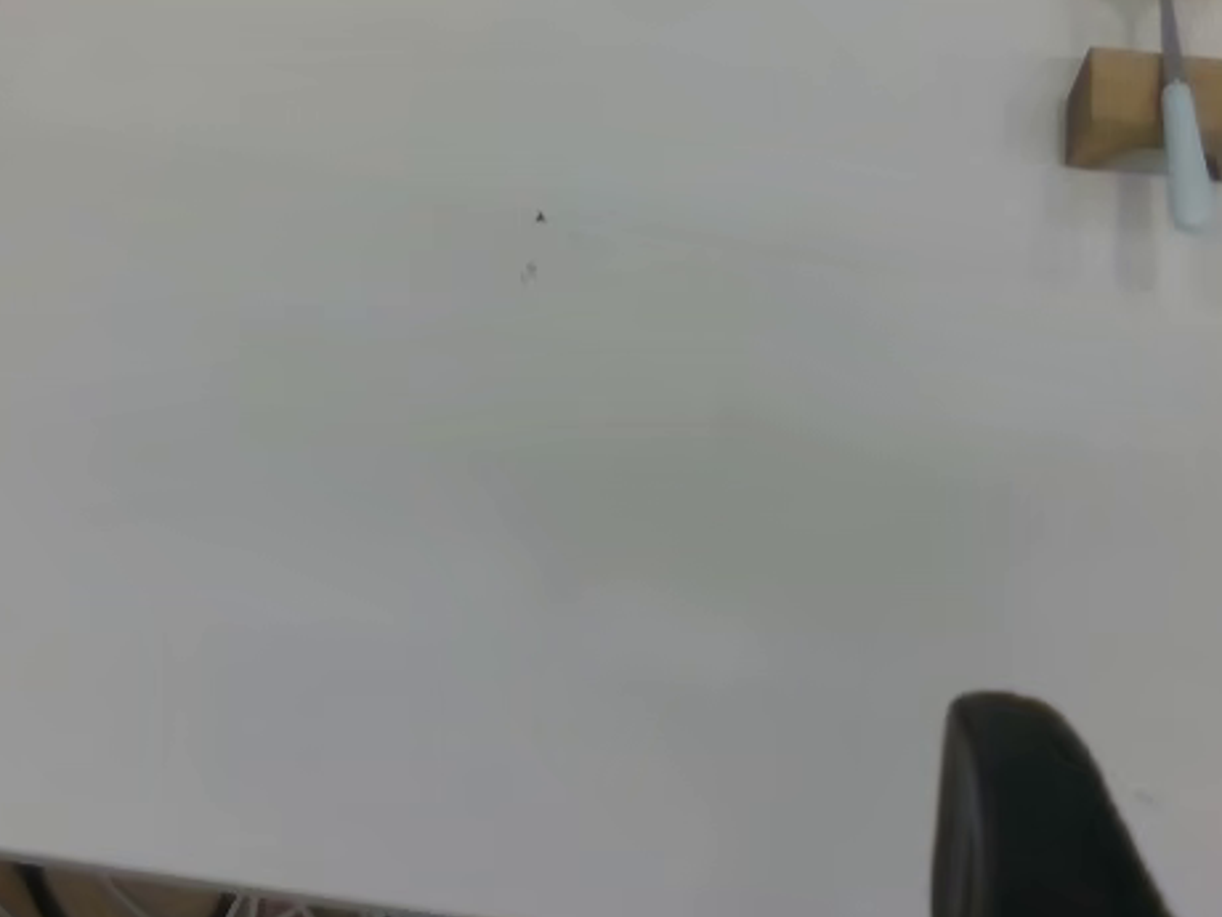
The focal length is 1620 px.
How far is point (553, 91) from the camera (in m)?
0.582
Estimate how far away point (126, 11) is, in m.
0.602
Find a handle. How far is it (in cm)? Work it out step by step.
Pixel: (1191, 179)
Edge pixels: (1181, 83), (1193, 231)
Size in pixels = √((1193 - 1181)² + (231 - 83)²) = 148 px
Physical size ≈ 5.0 cm
Depth = focal length × physical size / size in pixels = 1620 × 5.0 / 148 = 54.7 cm
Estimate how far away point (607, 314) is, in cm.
54.1
